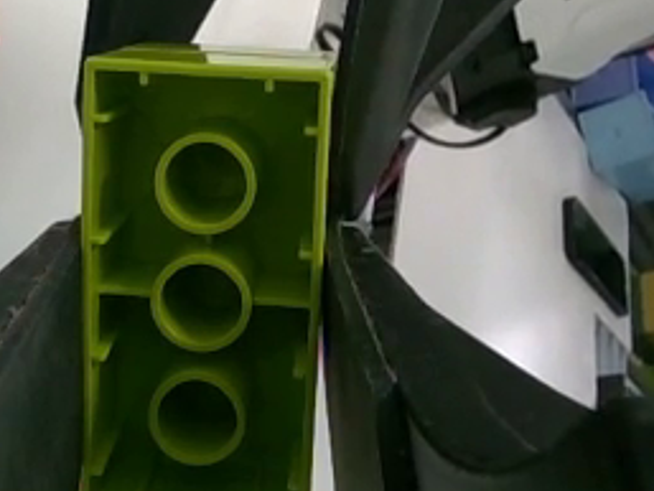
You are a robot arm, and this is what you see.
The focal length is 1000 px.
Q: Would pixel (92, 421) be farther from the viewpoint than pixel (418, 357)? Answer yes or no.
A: yes
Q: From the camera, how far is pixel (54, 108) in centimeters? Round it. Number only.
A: 47
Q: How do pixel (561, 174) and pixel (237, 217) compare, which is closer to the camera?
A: pixel (237, 217)
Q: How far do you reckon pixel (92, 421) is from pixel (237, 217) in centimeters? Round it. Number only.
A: 3
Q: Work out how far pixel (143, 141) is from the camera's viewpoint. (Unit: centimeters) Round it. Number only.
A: 13
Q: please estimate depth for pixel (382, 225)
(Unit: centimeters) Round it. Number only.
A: 73
